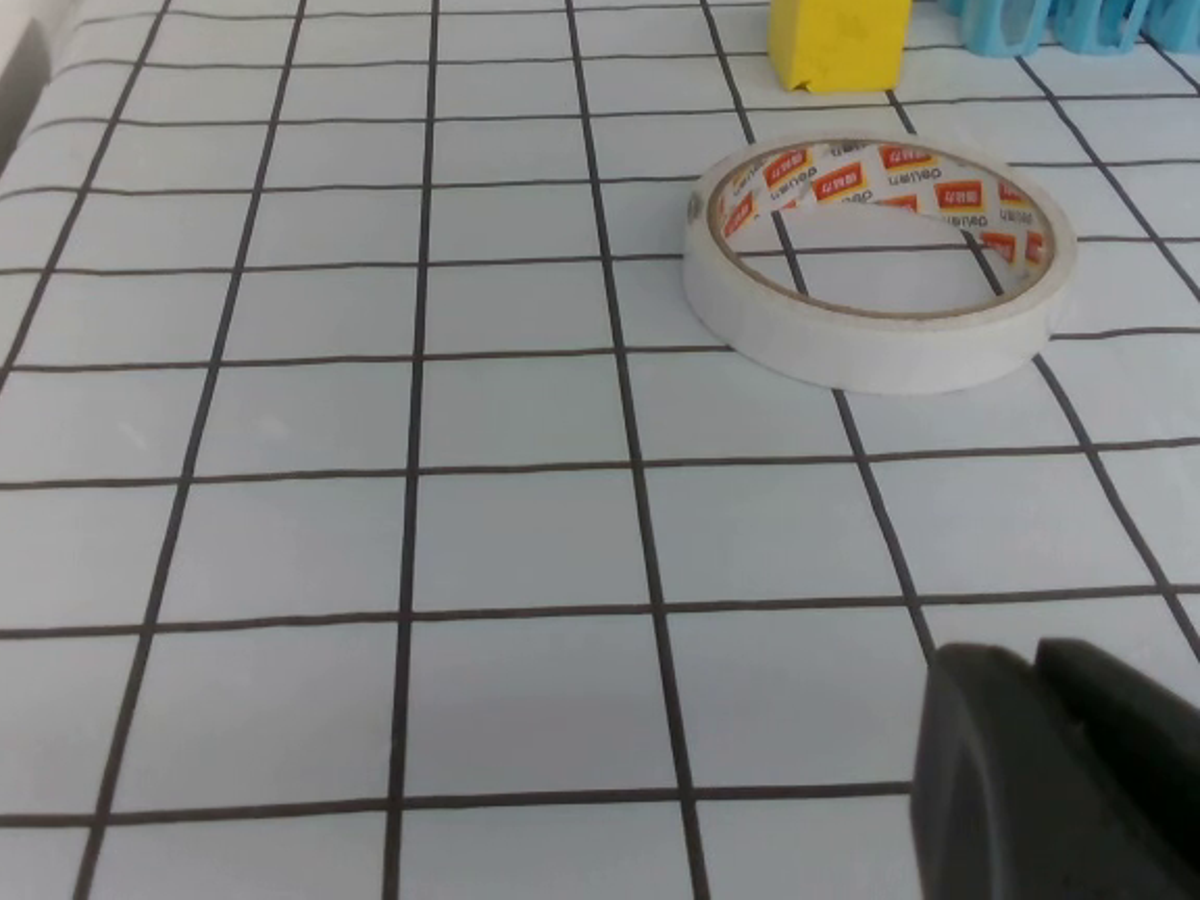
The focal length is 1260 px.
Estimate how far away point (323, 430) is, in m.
0.293
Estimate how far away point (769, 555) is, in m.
0.261
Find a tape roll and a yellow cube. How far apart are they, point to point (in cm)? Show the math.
Tape roll: at (876, 259), depth ≈ 34.6 cm
Yellow cube: at (840, 15), depth ≈ 40.6 cm
Difference across the image ≈ 8.5 cm
Depth difference = 40.6 - 34.6 = 6.0 cm
Distance = sqrt(difference across the image^2 + depth difference^2) = sqrt(8.5^2 + 6.0^2) = 10.4 cm
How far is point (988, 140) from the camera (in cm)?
39.8
